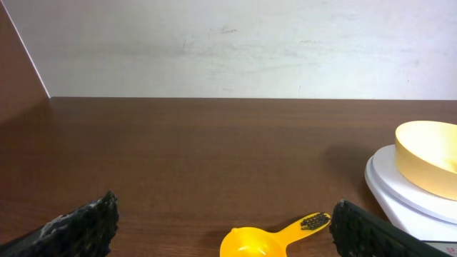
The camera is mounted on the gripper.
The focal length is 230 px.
I need the distance from the fingertips to the white scale at <421, 213>. Use metres. Answer in JSON. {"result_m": 0.288}
Which way, and how far, should the hand shift sideways to be centered on the pale yellow bowl at <425, 138> (metres)? Answer in JSON. Use signs: + is right. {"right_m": 0.280}
How much further along its pointing direction must the tool tip go to reach the level of the pale yellow bowl at <425, 138> (metres)? Answer in JSON. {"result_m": 0.217}
